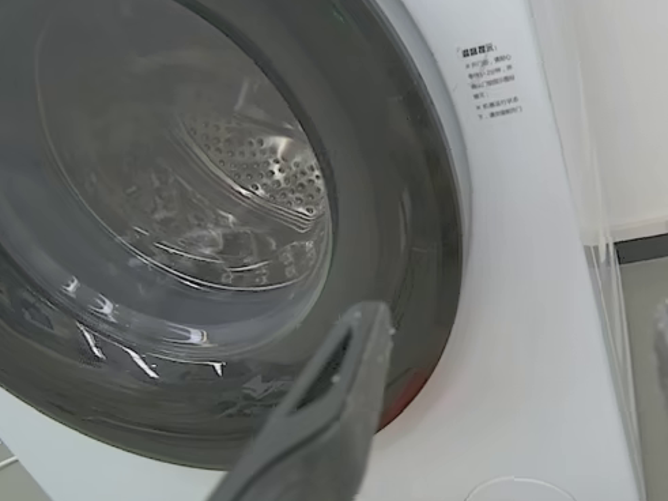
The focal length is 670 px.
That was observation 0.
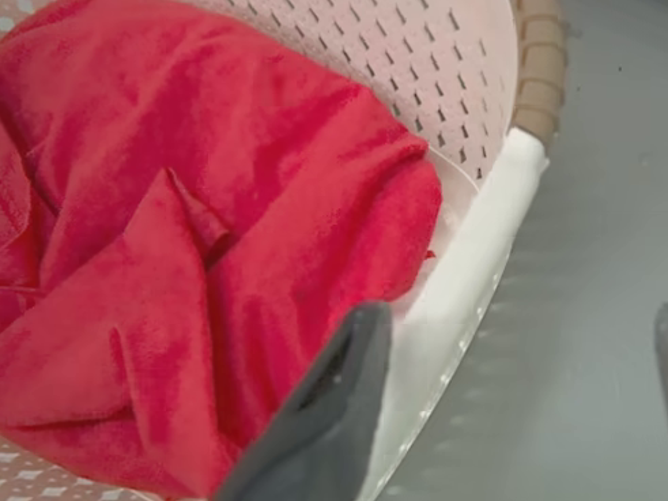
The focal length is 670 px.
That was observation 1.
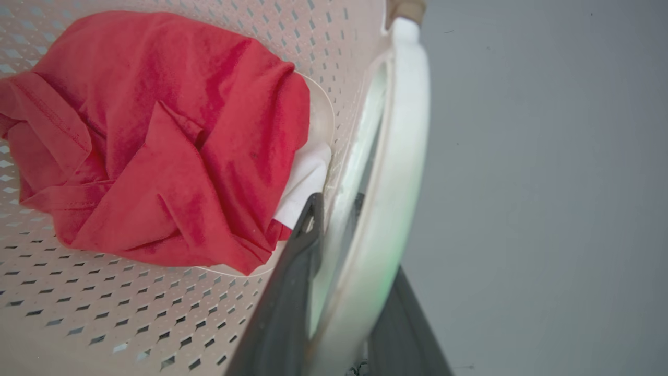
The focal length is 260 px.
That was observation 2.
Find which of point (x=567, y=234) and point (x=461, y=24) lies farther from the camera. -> point (x=461, y=24)
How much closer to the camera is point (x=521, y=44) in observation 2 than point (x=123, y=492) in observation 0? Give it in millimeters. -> 298 millimetres
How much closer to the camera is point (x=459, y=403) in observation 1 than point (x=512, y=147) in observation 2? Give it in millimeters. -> 137 millimetres
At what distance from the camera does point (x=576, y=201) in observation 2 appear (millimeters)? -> 452 millimetres
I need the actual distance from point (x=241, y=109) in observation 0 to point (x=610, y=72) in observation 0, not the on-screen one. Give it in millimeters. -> 713 millimetres
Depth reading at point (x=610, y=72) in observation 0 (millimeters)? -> 1012 millimetres
